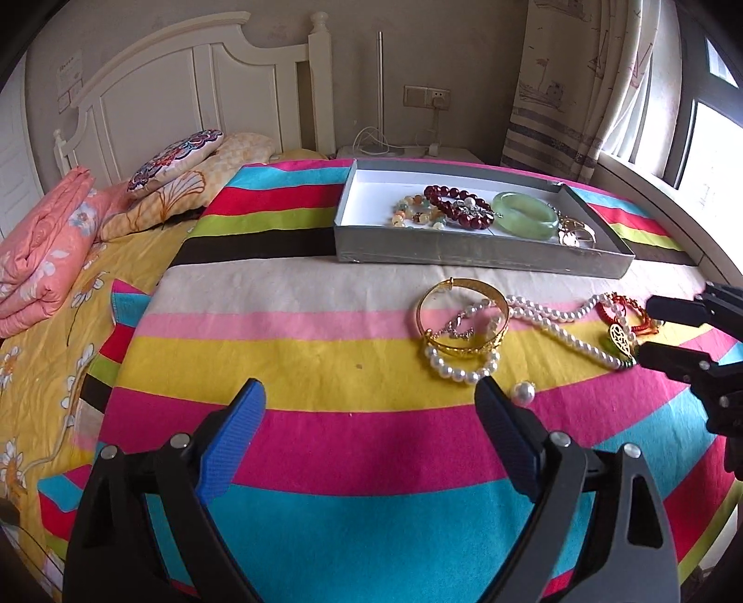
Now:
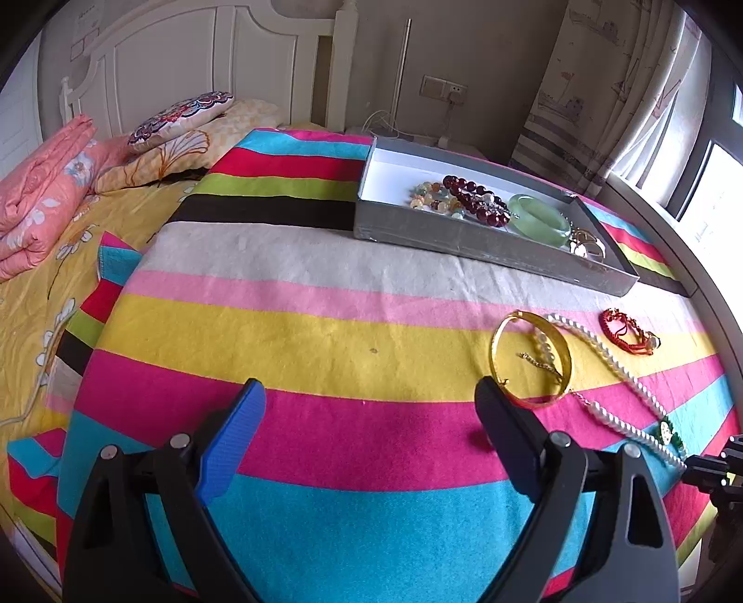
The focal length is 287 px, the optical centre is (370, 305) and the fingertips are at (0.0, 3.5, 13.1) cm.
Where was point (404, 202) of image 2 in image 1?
[386, 219]
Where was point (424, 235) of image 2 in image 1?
[405, 250]
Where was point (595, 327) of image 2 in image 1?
[591, 314]
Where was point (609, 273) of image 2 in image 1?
[603, 257]
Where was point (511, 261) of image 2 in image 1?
[496, 262]
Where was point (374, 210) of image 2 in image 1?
[354, 234]
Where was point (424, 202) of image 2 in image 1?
[405, 217]
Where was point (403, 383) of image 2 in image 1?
[388, 394]
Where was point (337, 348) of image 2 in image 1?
[325, 367]
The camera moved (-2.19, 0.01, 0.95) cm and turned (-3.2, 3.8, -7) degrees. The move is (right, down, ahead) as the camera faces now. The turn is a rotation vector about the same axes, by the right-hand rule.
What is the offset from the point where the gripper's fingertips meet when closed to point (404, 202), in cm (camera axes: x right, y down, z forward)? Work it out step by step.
Same point in image 1: (386, 219)
Lens distortion: too large to triangulate
Depth ≈ 24.6 cm
Right of the camera ≈ 3.1 cm
Down from the camera ≈ -9.4 cm
From the fingertips = (right, down, depth) - fingertips = (3.1, -9.4, 24.6) - (0.0, 3.5, 13.1) = (3.1, -12.9, 11.5) cm
If I closed now, would that point be between the fingertips? no
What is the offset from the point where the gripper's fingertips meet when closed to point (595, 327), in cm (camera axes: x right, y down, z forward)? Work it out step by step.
Same point in image 1: (591, 314)
Lens distortion: too large to triangulate
Depth ≈ 18.2 cm
Right of the camera ≈ 18.5 cm
Down from the camera ≈ 1.8 cm
From the fingertips = (right, down, depth) - fingertips = (18.5, 1.8, 18.2) - (0.0, 3.5, 13.1) = (18.5, -1.7, 5.1) cm
If I closed now, would that point be between the fingertips? no
